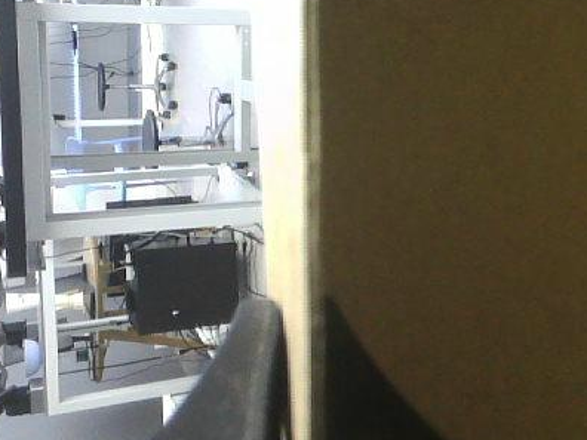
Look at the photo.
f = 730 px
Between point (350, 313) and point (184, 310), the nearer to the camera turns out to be point (350, 313).
